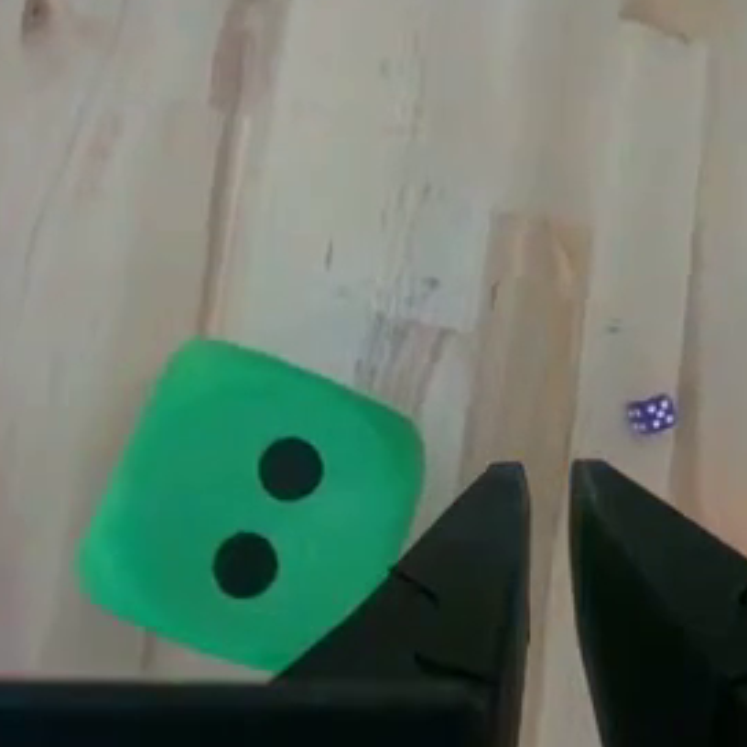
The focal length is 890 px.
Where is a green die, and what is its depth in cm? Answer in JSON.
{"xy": [254, 517], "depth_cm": 23.2}
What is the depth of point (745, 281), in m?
0.375
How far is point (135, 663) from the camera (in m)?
0.294
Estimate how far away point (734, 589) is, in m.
0.072
